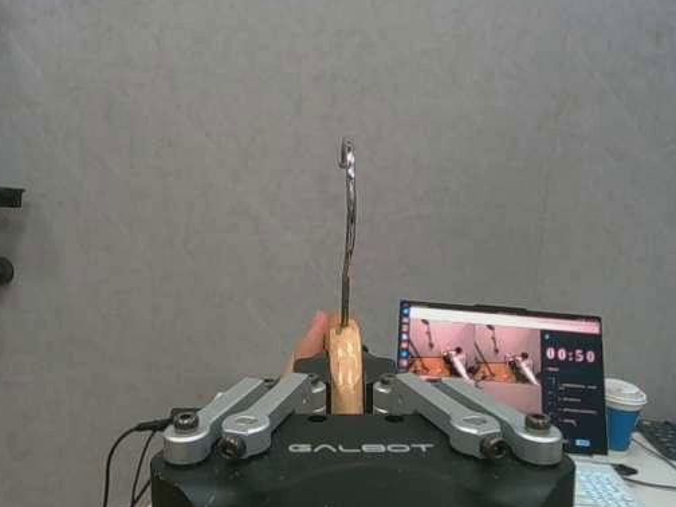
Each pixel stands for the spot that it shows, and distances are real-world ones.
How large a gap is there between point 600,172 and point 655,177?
11.8cm

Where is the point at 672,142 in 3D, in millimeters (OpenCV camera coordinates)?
(695, -232, 973)

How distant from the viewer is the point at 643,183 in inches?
38.57

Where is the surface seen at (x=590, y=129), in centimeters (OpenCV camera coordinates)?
(52.2, -25.8, 96.3)

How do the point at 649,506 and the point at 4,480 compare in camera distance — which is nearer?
the point at 649,506

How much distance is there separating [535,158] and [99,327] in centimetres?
99.8

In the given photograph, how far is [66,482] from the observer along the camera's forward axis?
3.401 ft

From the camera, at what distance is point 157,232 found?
973 millimetres

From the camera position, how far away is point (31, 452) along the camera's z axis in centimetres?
102.8

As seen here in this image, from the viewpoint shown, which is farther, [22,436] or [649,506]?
[22,436]

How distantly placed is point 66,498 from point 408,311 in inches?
35.63

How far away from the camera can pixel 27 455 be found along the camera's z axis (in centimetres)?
102.9

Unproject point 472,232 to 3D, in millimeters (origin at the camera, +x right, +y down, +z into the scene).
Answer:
(282, -45, 979)

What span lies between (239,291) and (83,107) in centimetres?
50.8

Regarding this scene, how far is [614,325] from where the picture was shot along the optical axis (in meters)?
1.012

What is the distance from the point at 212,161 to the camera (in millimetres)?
956

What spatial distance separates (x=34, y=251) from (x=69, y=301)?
0.432 ft

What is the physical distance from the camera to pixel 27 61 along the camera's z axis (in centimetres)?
93.1

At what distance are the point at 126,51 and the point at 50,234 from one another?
0.423 metres

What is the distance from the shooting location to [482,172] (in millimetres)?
965

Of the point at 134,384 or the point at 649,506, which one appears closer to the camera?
the point at 649,506
